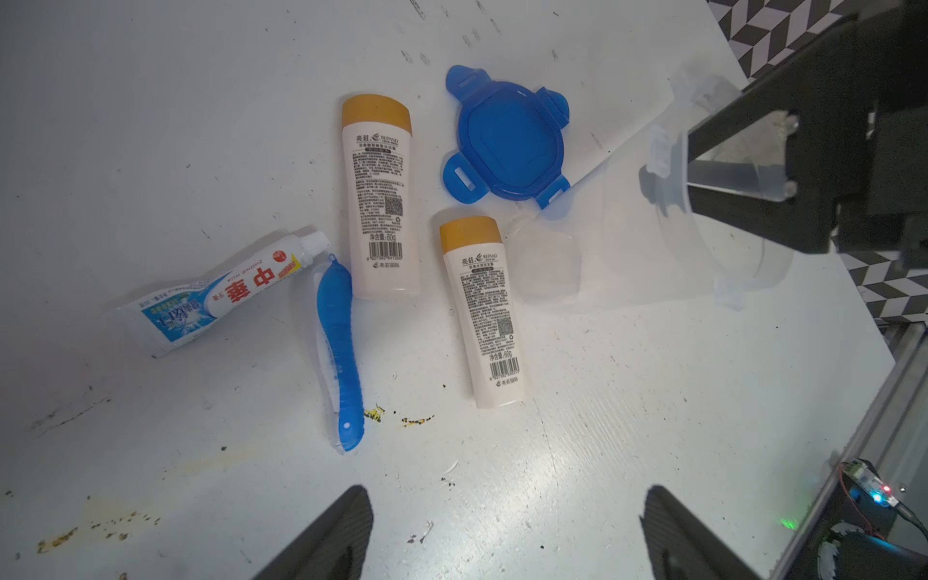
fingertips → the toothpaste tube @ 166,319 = 0.19m
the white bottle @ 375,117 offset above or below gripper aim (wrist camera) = Up 0.10m
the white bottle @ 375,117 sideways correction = Left 0.07m
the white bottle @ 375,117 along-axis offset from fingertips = 0.17m
